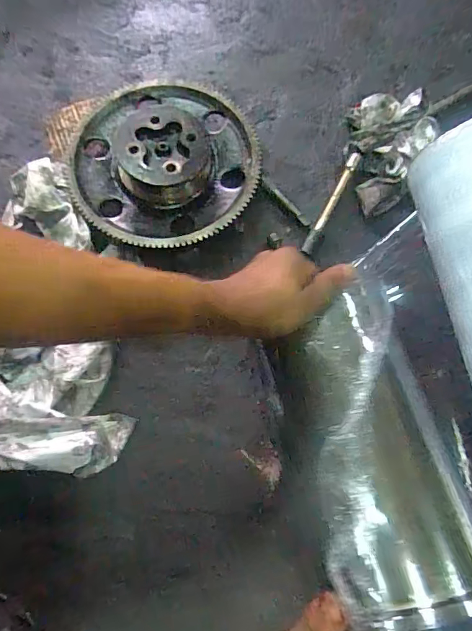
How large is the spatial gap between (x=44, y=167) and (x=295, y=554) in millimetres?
571

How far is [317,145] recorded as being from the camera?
67.6 centimetres

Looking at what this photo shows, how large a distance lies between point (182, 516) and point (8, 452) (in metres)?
0.21

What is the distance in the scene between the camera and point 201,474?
1.751ft

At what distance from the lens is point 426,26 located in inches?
28.44

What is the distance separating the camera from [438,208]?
38.0cm

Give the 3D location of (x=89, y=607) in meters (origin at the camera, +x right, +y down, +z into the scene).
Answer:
(-0.157, 0.313, 0.458)

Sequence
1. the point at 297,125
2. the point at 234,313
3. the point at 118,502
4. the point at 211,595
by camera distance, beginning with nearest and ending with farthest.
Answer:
1. the point at 234,313
2. the point at 211,595
3. the point at 118,502
4. the point at 297,125

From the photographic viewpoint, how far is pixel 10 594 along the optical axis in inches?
17.79

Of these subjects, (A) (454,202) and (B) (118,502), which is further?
(B) (118,502)

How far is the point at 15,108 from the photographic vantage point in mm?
676

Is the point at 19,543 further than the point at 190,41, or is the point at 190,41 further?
the point at 190,41

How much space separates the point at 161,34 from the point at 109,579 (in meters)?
0.78

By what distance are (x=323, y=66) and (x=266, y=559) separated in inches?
27.99

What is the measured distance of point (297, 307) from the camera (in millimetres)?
334

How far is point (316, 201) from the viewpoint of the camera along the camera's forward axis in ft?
2.10

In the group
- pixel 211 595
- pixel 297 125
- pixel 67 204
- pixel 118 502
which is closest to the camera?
pixel 211 595

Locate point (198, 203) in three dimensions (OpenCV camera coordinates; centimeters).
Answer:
(-5.0, -14.8, 58.5)

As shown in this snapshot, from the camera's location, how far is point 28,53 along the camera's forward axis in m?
0.69

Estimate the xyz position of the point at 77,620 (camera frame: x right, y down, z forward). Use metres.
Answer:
(-0.167, 0.322, 0.450)

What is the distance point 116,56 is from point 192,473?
0.64 meters

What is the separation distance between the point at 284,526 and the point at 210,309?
1.024 ft

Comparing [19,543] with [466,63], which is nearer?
[19,543]
